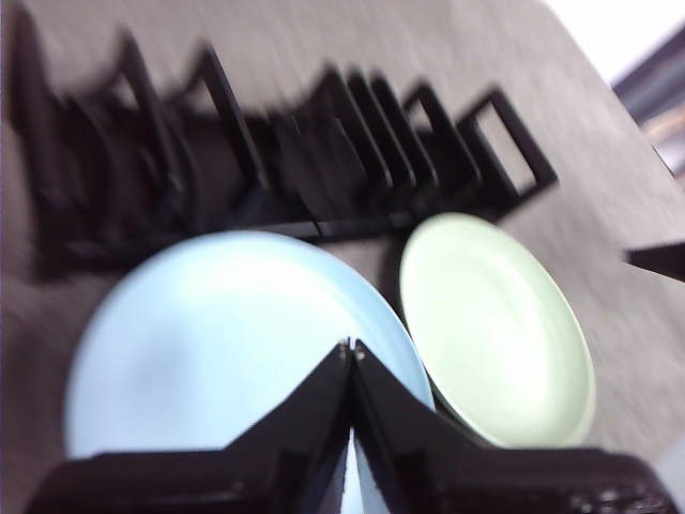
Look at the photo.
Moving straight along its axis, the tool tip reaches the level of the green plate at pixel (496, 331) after 25cm.
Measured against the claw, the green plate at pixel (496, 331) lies right.
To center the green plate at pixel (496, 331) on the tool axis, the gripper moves 12cm right and 13cm down.
